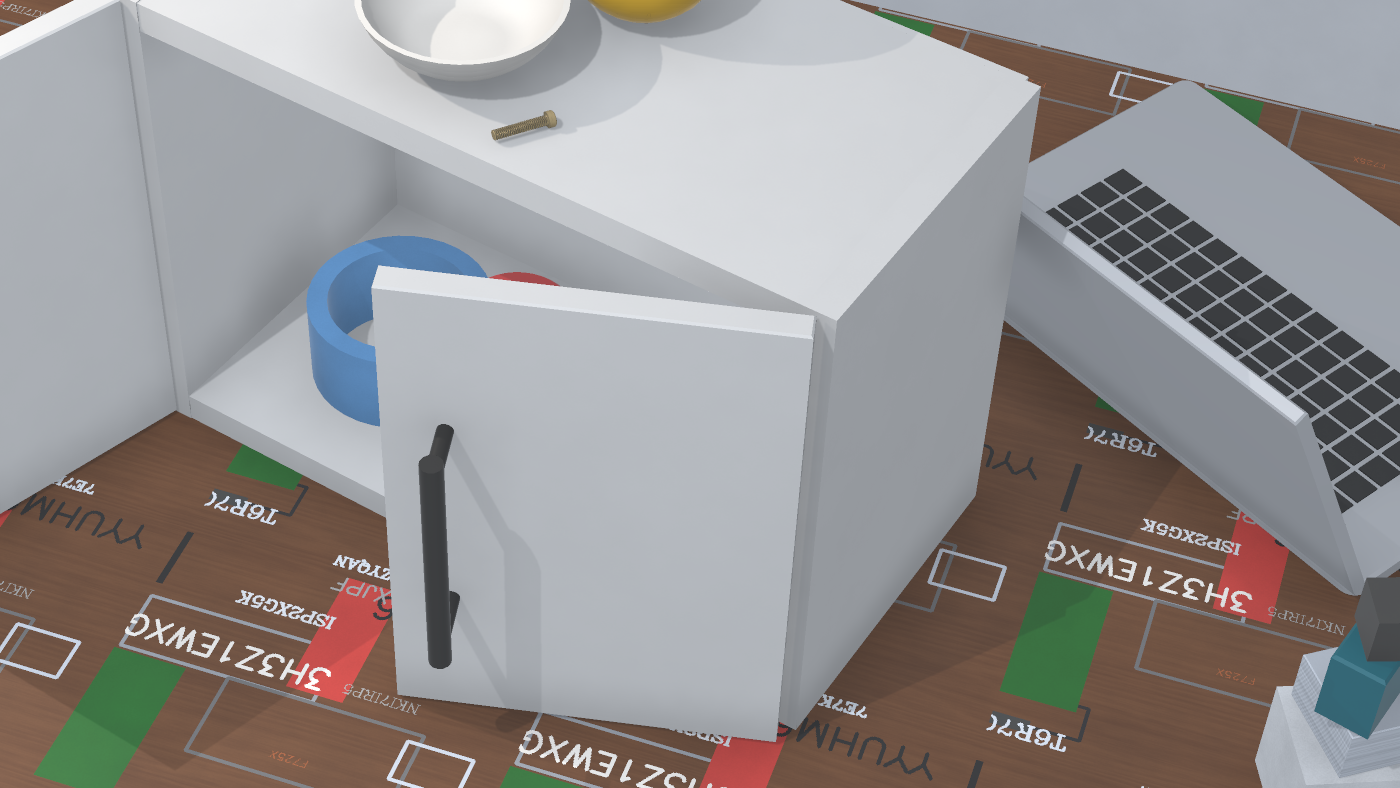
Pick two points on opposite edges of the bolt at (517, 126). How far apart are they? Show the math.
Real span: about 3.0 cm
Edge pixels: (491, 133), (555, 117)
Span in pixels = sqrt((555 - 491)^2 + (133 - 117)^2) = 66 px
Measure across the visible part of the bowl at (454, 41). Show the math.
Real span: about 7.8 cm
Edge pixels: (373, 41), (550, 41)
Span in pixels = 550 - 373 = 177 px
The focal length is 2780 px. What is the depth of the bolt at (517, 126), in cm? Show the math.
Distance from the camera = focal length * real span / span in pixels = 2780 * 3.0 / 66 = 126.4 cm
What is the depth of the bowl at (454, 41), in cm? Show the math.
Distance from the camera = focal length * real span / span in pixels = 2780 * 7.8 / 177 = 122.5 cm
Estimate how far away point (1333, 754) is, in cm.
123.9
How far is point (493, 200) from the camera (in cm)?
153.6
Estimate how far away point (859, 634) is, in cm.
138.2
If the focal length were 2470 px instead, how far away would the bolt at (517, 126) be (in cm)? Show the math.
Distance from the camera = focal length * real span / span in pixels = 2470 * 3.0 / 66 = 112.3 cm
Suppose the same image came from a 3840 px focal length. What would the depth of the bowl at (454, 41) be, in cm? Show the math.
Distance from the camera = focal length * real span / span in pixels = 3840 * 7.8 / 177 = 169.2 cm
